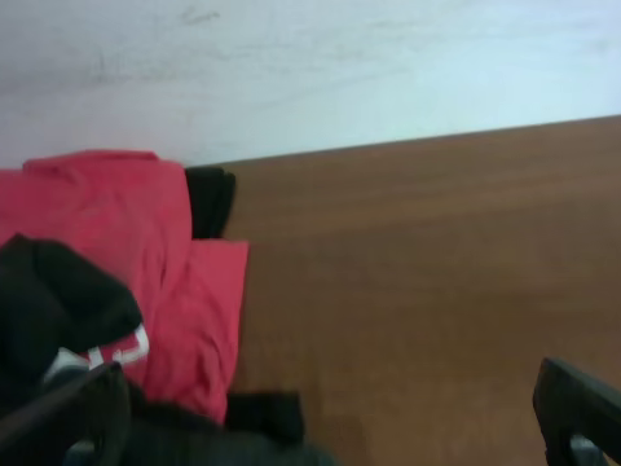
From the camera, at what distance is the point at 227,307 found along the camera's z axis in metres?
0.363

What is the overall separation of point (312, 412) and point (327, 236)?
0.180 meters

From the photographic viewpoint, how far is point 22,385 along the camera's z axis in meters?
0.252

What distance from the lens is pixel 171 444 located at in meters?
0.248

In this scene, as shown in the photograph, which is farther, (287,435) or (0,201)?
(0,201)

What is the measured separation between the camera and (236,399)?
0.308 metres

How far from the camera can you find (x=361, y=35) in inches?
17.56

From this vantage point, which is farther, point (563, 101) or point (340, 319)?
point (563, 101)

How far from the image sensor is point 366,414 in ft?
0.966

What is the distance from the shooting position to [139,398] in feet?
0.916

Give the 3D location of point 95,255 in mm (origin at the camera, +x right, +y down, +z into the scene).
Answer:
(-199, 21, 400)

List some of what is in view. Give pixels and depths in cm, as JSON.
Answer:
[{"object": "red shirt", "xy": [89, 233], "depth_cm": 42.7}, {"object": "black shirt", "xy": [9, 322], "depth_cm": 28.5}]

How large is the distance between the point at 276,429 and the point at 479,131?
445 mm

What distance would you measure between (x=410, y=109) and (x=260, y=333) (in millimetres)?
327

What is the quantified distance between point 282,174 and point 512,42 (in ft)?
1.000

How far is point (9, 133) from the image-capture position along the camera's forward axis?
0.495m

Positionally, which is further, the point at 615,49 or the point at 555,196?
the point at 615,49

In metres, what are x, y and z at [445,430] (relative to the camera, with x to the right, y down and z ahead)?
(0.092, 0.135, 0.280)
